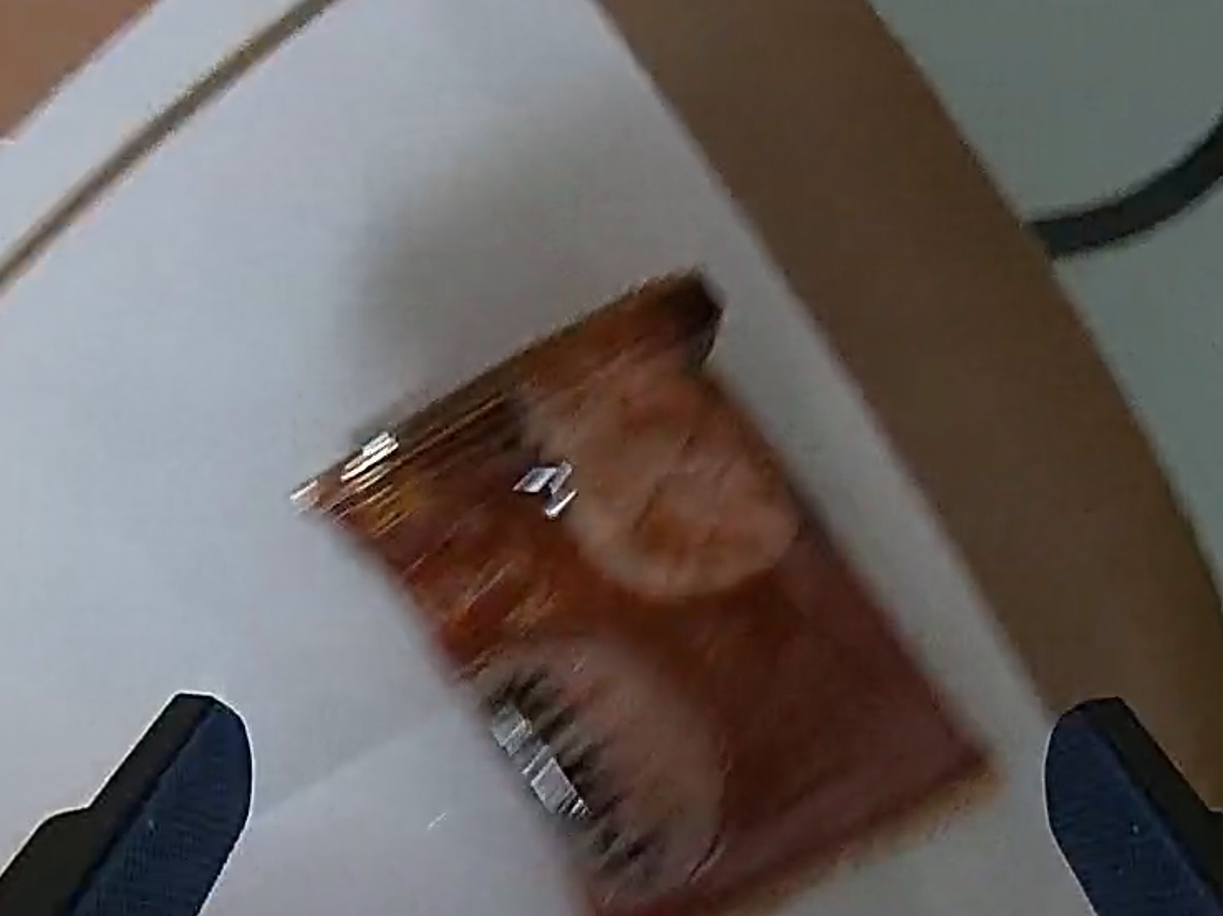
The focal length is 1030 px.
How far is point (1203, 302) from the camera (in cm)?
13.5
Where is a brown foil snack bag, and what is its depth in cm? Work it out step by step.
Location: (668, 621)
Edges: (487, 721), (822, 524)
Apparent size = √((822 - 487)² + (721 - 524)²) = 389 px
True size ≈ 5.2 cm
Depth = focal length · true size / apparent size = 1030 · 5.2 / 389 = 13.8 cm
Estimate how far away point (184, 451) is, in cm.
15.2
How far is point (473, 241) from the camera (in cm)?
14.5
